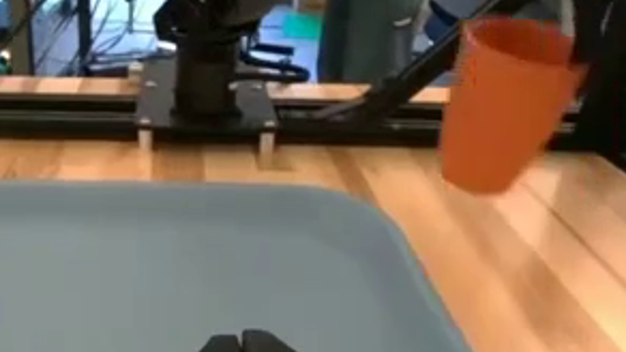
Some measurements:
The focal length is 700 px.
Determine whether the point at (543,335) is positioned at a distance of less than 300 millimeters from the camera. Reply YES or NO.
NO
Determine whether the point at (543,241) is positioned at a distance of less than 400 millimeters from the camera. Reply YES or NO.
NO
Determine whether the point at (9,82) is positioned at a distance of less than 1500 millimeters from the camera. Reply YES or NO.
YES
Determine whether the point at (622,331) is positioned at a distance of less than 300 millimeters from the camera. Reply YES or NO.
NO
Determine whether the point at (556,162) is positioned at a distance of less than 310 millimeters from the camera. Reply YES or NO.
NO
